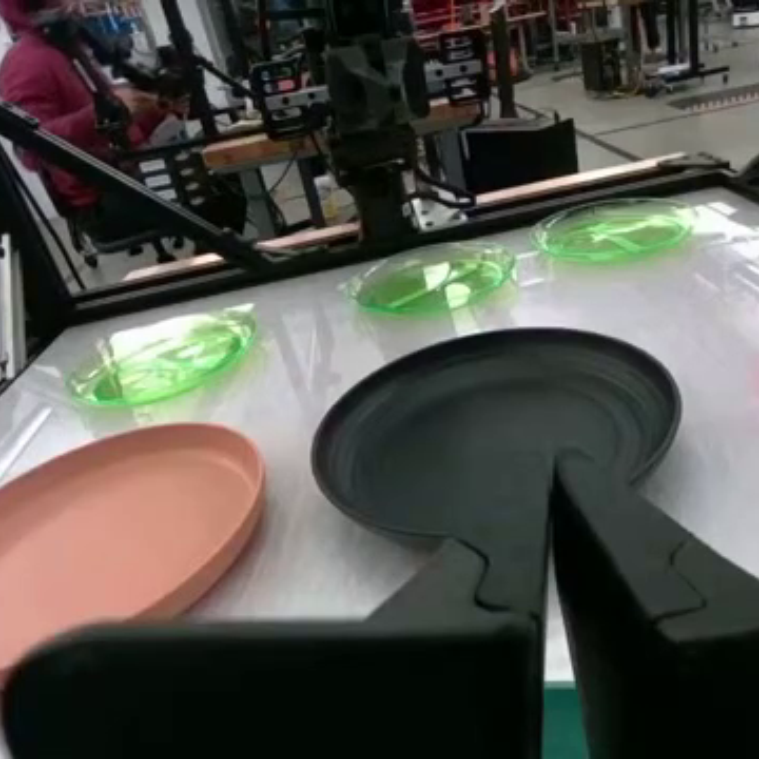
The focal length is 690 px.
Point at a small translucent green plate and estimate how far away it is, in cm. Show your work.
Position in the image: (614, 230)
Opposite edges: (536, 242), (695, 219)
Size in pixels = √((695 - 536)² + (242 - 219)²) = 161 px
Physical size ≈ 15.0 cm
Depth = focal length × physical size / size in pixels = 690 × 15.0 / 161 = 64.3 cm
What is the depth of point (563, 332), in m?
0.45
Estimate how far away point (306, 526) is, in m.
0.35
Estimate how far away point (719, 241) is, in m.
0.59
